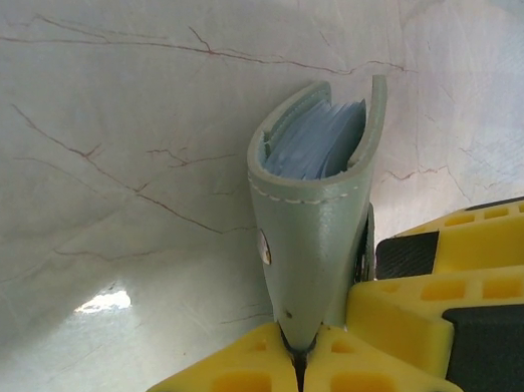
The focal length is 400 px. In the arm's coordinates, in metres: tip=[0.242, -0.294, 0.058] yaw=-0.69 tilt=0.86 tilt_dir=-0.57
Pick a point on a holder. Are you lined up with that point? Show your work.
Holder: at (314, 210)
Spot straight below the gripper: (199, 289)
Offset right in the image ≈ -0.003 m
Offset up in the image ≈ 0.039 m
Image right, in the arm's axes = (cos(yaw), sin(yaw)) = (cos(-0.69), sin(-0.69)) = (0.771, -0.637)
Image up, in the arm's axes = (-sin(yaw), cos(yaw)) = (0.637, 0.771)
Move = offset right × image right + offset up × image up = -0.003 × (0.771, -0.637) + 0.039 × (0.637, 0.771) = (0.023, 0.032) m
New position = tip + move = (0.242, -0.294) + (0.023, 0.032) = (0.265, -0.262) m
Distance to move = √(0.023² + 0.032²) = 0.039 m
Lined up (within 0.02 m)? 0.039 ≥ 0.02, so no
